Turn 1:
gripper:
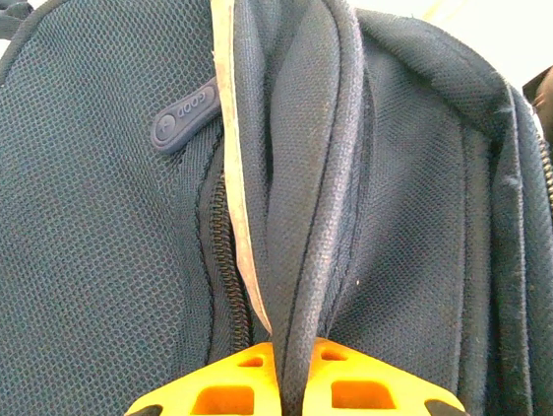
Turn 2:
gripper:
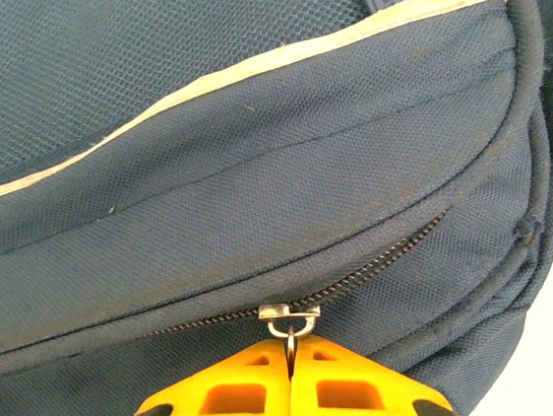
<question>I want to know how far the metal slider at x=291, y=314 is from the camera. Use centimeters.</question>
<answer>Roughly 8.6 cm</answer>
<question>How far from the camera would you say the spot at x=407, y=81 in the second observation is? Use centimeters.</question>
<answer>Roughly 8.9 cm</answer>
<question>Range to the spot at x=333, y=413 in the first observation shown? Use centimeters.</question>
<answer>Roughly 5.9 cm</answer>
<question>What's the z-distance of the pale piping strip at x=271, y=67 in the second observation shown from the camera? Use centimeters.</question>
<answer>Roughly 8.3 cm</answer>
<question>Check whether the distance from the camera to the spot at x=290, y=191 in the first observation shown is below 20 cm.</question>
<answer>Yes</answer>
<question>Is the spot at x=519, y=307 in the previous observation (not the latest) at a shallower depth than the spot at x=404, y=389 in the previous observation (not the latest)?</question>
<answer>No</answer>
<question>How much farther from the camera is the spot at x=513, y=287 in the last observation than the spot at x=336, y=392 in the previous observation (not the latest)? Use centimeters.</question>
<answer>4.6 cm</answer>
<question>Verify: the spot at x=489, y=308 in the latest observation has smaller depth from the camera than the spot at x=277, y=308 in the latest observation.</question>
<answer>No</answer>
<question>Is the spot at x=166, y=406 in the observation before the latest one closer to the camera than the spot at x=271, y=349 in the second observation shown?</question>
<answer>Yes</answer>
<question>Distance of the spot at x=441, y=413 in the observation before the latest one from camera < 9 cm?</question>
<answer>Yes</answer>
